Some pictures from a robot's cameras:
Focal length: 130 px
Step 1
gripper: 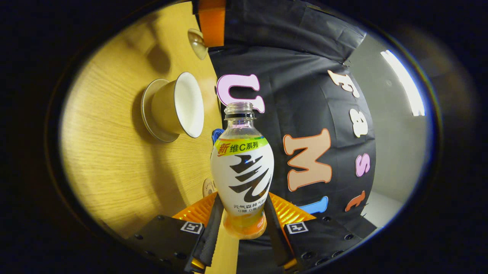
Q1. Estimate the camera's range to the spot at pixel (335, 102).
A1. 26.0 in

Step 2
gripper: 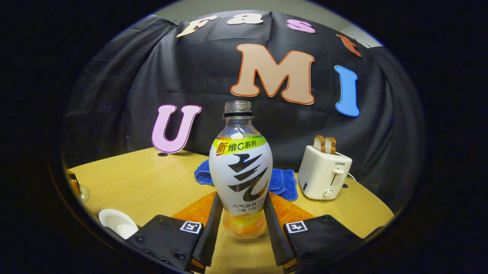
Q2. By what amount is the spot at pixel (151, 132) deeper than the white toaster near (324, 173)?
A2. 11.0 in

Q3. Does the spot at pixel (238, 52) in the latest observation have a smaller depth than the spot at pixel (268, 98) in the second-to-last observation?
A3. yes

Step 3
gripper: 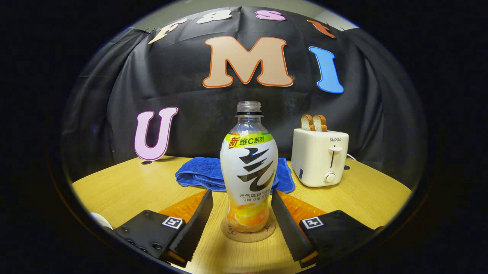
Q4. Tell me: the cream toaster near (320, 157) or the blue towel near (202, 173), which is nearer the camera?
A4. the cream toaster

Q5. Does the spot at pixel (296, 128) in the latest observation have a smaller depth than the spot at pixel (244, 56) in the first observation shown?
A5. yes

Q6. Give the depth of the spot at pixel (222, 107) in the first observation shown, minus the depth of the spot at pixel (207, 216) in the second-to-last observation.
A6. 24.5 in

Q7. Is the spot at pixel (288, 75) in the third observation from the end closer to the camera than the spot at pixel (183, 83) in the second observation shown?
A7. no

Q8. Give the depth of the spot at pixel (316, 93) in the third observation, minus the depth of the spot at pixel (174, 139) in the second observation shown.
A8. -6.2 in

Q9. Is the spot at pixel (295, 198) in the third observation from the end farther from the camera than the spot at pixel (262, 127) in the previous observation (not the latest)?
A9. yes

